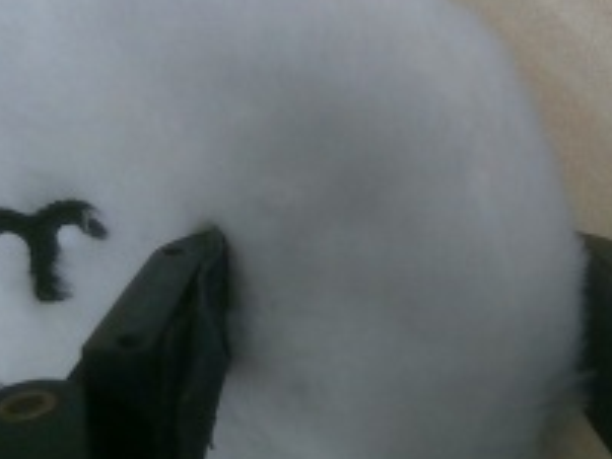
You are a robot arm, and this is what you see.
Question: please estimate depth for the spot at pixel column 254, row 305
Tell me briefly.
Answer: Around 4.0 inches.

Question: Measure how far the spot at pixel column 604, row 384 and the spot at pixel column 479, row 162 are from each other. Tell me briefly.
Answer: Approximately 1.3 inches.

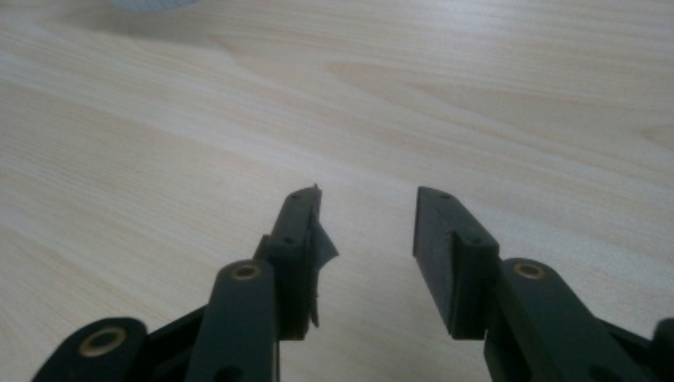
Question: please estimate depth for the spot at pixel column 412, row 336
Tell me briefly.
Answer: Around 5.3 inches.

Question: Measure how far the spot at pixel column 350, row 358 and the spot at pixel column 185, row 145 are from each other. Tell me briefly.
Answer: Approximately 5.4 inches.

